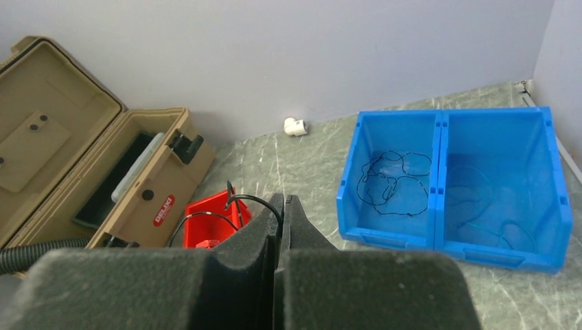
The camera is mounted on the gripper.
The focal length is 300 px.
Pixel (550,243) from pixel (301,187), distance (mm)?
435
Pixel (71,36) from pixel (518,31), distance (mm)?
942
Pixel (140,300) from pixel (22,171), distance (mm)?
843
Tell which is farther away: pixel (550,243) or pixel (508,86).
pixel (508,86)
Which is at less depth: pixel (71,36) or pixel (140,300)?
pixel (140,300)
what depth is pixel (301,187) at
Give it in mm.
675
